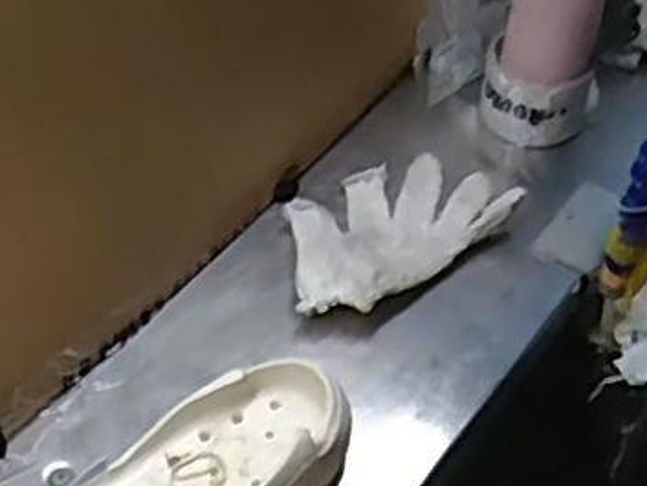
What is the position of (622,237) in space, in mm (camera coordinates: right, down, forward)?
(199, -4, 748)

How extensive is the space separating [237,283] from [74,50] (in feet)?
0.605

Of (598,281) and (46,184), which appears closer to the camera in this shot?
(46,184)

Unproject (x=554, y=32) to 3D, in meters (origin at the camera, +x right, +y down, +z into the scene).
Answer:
(0.166, -0.151, 0.814)

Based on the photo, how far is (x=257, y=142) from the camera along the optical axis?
2.593 feet

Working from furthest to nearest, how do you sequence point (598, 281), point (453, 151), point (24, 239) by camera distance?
point (453, 151) → point (598, 281) → point (24, 239)

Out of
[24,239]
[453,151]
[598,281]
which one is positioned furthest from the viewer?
[453,151]

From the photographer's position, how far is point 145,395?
0.713 metres

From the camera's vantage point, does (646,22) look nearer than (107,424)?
No

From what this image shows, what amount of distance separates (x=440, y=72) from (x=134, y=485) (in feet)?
1.380

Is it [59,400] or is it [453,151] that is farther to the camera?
[453,151]

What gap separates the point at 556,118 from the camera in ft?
2.816

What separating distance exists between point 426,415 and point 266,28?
0.272m

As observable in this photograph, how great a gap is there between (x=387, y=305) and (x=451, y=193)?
4.67 inches

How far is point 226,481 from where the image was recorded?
0.639 m

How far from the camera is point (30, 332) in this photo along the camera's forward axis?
67.8cm

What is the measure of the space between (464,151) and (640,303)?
19.6cm

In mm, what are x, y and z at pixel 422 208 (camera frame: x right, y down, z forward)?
(71, -25, 812)

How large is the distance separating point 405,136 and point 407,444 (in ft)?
1.096

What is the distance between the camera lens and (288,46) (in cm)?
76.8

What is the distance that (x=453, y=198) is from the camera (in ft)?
2.688

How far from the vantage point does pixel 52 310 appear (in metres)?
0.689

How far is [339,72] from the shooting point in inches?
32.19
